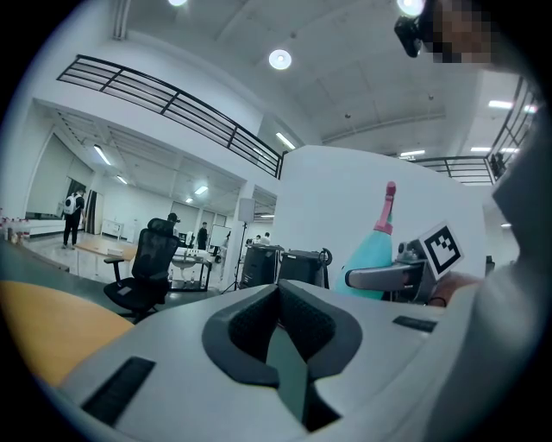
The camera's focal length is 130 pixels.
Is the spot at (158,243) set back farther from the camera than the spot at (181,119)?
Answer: No.
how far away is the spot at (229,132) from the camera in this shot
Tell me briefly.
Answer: The depth is 8.1 feet.
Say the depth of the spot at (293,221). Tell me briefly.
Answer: It's 9.1 feet away.
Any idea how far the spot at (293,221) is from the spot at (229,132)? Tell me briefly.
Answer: It's about 8.0 feet.
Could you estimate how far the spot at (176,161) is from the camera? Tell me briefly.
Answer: The spot at (176,161) sits about 7.7 feet away.
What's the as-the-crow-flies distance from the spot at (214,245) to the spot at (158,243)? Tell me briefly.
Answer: About 13.0 feet.
